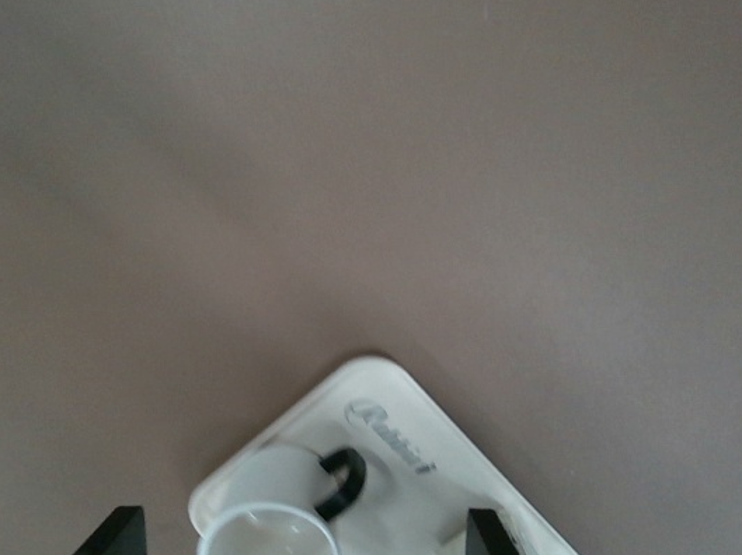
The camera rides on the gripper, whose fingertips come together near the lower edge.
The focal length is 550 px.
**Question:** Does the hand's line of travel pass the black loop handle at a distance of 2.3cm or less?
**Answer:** No

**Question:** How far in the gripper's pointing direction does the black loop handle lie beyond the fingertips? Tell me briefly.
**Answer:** 24.4cm from the fingertips.

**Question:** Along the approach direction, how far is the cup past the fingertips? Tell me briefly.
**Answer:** 24.8cm forward.

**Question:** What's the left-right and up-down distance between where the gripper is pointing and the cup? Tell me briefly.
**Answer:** Move 4.6cm left and 13.4cm down.

